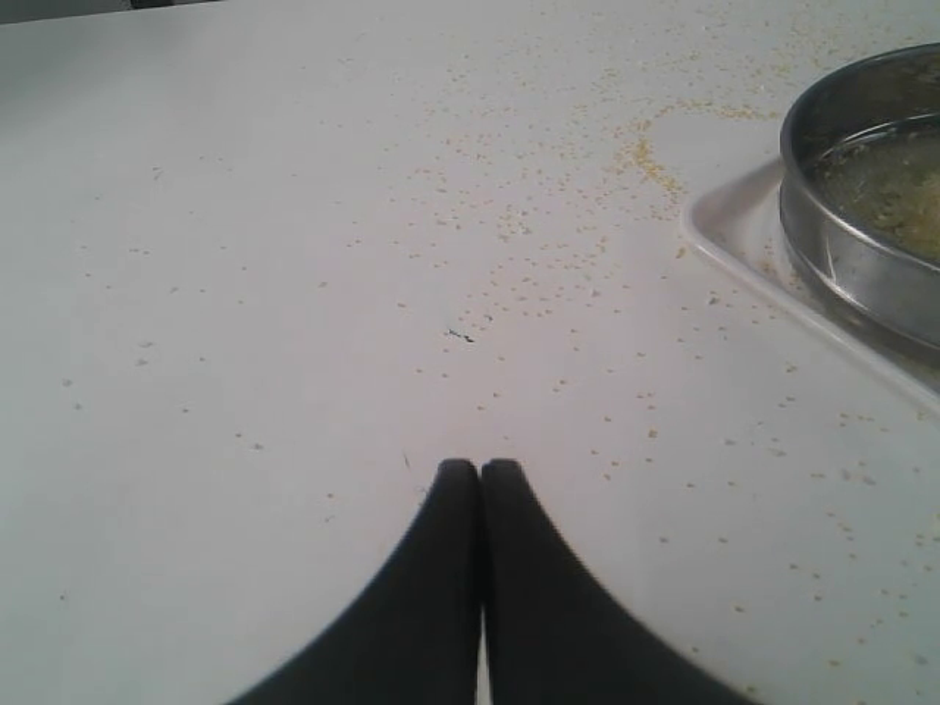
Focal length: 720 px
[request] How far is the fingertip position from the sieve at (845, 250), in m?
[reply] 0.217 metres.
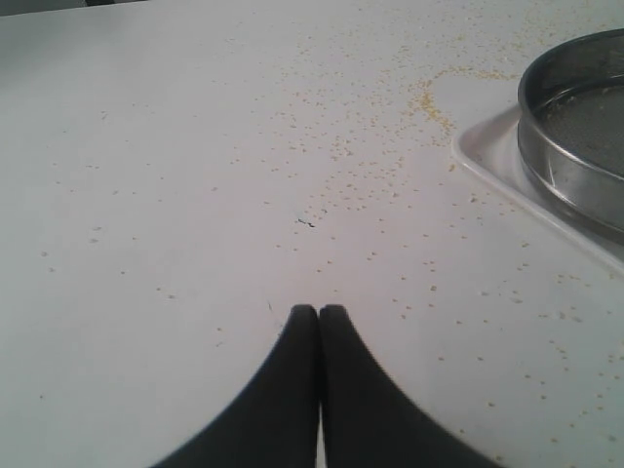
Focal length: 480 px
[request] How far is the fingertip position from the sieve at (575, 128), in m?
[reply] 0.311 metres.
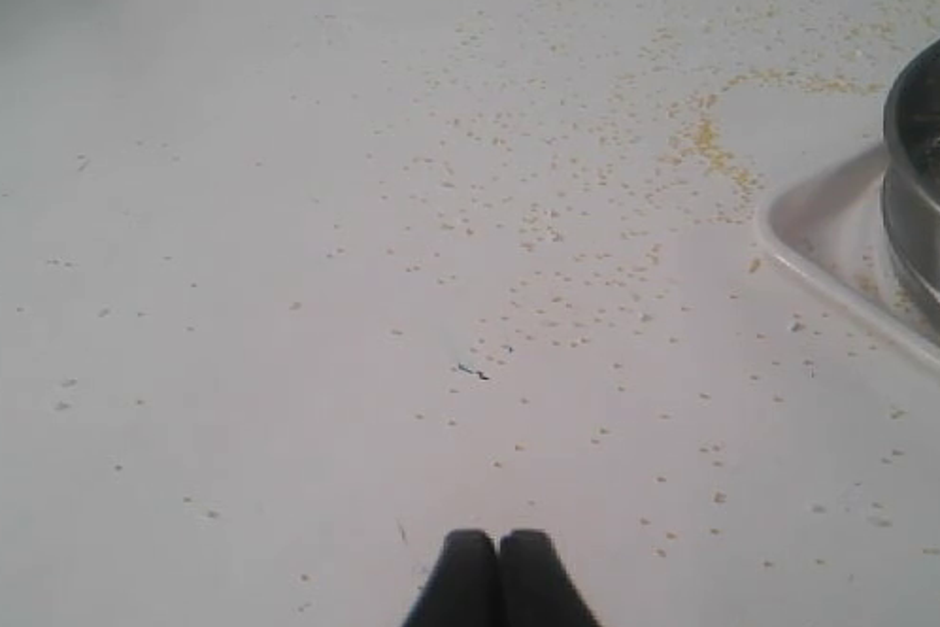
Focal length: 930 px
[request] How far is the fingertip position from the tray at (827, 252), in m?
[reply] 0.268 metres.
